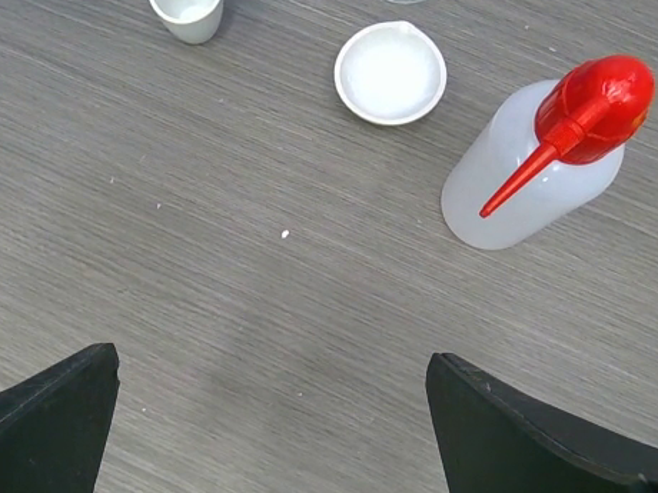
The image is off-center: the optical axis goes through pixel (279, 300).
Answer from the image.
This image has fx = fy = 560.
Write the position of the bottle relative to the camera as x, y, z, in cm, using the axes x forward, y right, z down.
19.9, 9.7, -5.3
